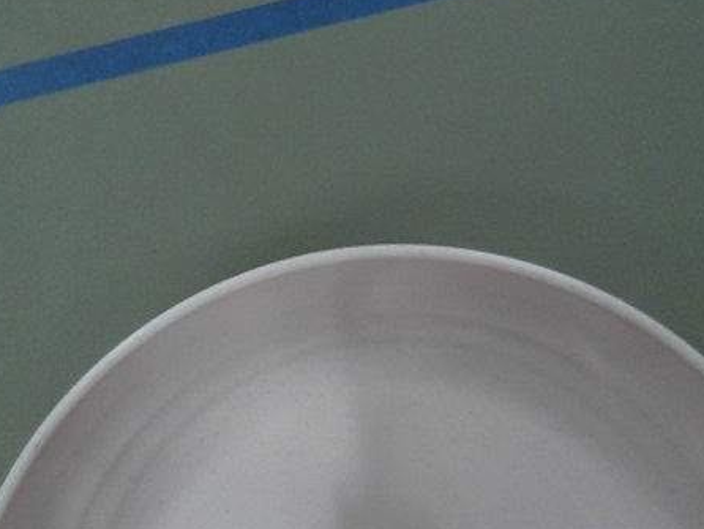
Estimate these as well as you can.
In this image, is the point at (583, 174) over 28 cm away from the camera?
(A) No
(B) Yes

(A)

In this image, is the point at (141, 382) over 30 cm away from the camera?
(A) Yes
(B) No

(B)

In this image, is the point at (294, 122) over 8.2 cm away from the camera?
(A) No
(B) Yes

(B)

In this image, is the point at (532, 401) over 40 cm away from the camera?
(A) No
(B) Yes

(A)

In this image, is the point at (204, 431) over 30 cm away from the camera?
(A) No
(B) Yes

(A)

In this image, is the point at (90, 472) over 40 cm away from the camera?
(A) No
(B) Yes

(A)

